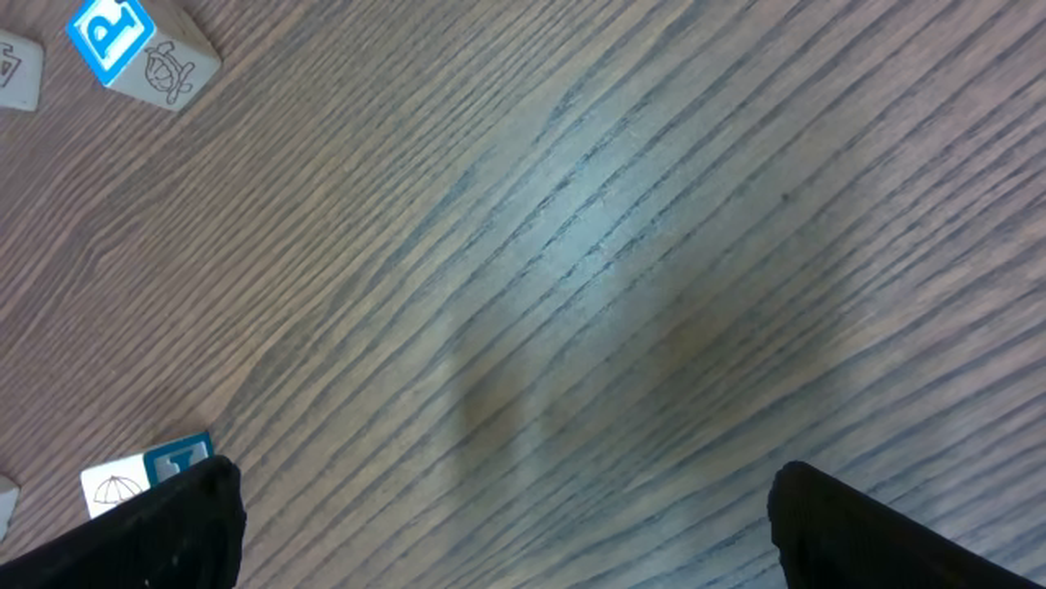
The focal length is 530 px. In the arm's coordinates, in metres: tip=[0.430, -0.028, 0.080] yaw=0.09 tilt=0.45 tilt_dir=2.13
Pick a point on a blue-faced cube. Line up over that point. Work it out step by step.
Blue-faced cube: pixel (143, 46)
Spot straight below the gripper: (574, 388)
Gap right in the picture ≈ -0.154 m
Gap up in the picture ≈ 0.119 m
Picture right, in the arm's axes = (cos(yaw), sin(yaw)) = (cos(0.09), sin(0.09)) = (0.996, 0.090)
Picture up, in the arm's axes = (-sin(yaw), cos(yaw)) = (-0.090, 0.996)
Move = gap right * picture right + gap up * picture up = -0.154 * (0.996, 0.090) + 0.119 * (-0.090, 0.996) = (-0.164, 0.105) m
New position = tip + move = (0.430, -0.028) + (-0.164, 0.105) = (0.266, 0.077) m
Distance to move = sqrt((-0.164)^2 + 0.105^2) = 0.195 m
Lined up already (within 0.02 m)? 0.195 >= 0.02, so no
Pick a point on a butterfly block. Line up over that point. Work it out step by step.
Butterfly block: pixel (125, 476)
Spot straight below the gripper: (574, 388)
Gap right in the picture ≈ -0.162 m
Gap up in the picture ≈ -0.037 m
Picture right, in the arm's axes = (cos(yaw), sin(yaw)) = (cos(0.09), sin(0.09)) = (0.996, 0.090)
Picture up, in the arm's axes = (-sin(yaw), cos(yaw)) = (-0.090, 0.996)
Move = gap right * picture right + gap up * picture up = -0.162 * (0.996, 0.090) + (-0.037) * (-0.090, 0.996) = (-0.158, -0.051) m
New position = tip + move = (0.430, -0.028) + (-0.158, -0.051) = (0.272, -0.079) m
Distance to move = sqrt((-0.158)^2 + (-0.051)^2) = 0.166 m
Lined up already (within 0.02 m)? 0.166 >= 0.02, so no
